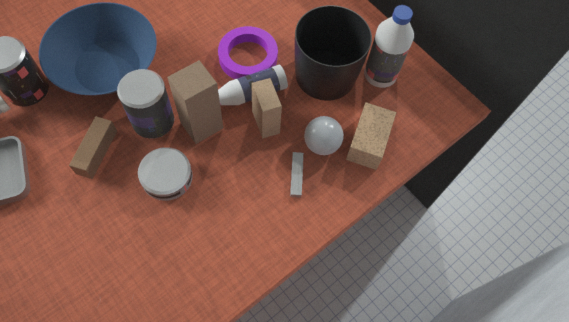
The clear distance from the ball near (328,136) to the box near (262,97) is 4.4cm.
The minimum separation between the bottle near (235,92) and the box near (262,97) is 1.3cm.
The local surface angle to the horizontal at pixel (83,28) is 55°.
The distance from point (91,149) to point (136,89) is 13.1cm.
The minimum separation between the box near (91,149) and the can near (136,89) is 2.7cm.
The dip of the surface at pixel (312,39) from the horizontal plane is 85°.
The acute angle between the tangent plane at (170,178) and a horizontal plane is 0°.
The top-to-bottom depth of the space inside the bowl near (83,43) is 5.8cm.
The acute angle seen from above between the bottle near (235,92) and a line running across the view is 24°.
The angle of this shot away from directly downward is 26°.
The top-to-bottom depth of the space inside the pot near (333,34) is 11.4cm.
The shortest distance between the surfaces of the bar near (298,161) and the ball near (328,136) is 1.3cm.
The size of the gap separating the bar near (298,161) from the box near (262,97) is 4.8cm.
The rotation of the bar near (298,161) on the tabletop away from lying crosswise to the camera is 87°.
